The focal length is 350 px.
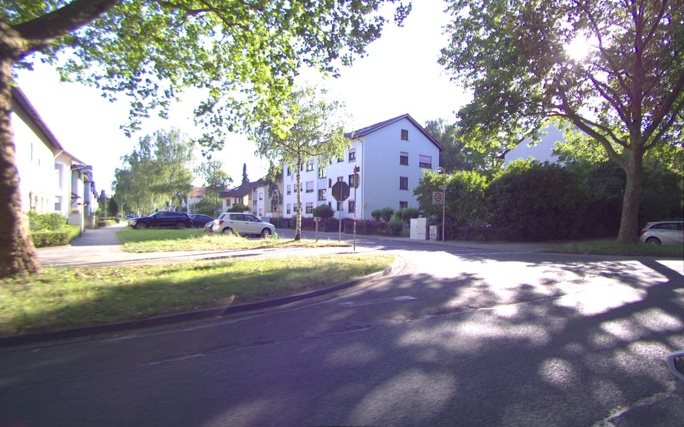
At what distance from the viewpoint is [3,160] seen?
556cm

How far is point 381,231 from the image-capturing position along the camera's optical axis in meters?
28.0

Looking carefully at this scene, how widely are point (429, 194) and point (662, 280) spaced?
14015 millimetres

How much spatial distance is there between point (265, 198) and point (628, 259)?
55183 millimetres

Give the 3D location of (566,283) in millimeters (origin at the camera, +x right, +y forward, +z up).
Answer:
(5077, 8013, -1478)

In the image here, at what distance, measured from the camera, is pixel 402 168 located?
4180 centimetres

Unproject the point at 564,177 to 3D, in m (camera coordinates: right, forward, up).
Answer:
(13.94, 22.25, 2.35)

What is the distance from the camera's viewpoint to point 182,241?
15130 millimetres

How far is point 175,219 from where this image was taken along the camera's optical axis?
28.9 metres

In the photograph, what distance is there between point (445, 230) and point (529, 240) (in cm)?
528

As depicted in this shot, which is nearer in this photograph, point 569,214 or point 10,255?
point 10,255

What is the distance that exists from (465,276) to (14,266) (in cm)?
883

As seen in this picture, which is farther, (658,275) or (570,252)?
(570,252)

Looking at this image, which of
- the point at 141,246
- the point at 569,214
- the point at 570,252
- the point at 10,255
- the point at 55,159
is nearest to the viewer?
the point at 10,255

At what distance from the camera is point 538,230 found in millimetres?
23417

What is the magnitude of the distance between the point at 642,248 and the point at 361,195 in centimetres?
2575

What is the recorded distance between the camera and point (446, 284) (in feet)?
24.3

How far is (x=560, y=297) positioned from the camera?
6657mm

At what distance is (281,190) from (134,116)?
179ft

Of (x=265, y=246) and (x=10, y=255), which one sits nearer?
(x=10, y=255)

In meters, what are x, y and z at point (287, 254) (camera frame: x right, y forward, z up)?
(-1.83, 11.25, -1.20)

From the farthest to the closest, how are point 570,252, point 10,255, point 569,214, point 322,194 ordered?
1. point 322,194
2. point 569,214
3. point 570,252
4. point 10,255

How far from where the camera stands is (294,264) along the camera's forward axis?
357 inches
